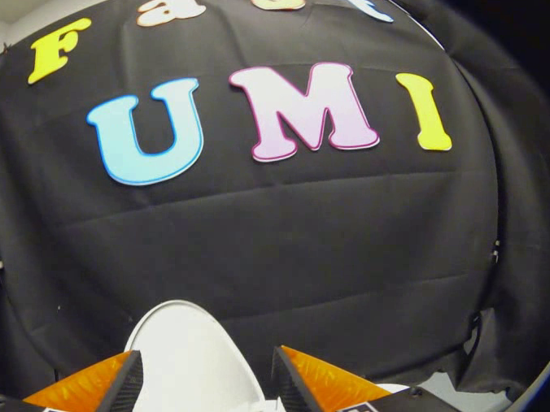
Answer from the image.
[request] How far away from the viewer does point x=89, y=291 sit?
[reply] It's about 62.6 centimeters away.
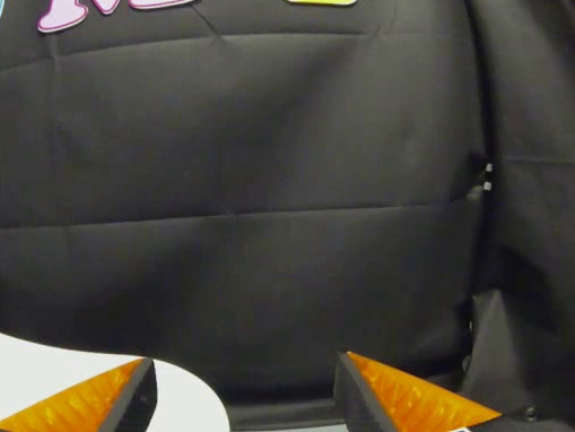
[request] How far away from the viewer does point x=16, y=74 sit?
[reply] It's about 56.4 centimeters away.
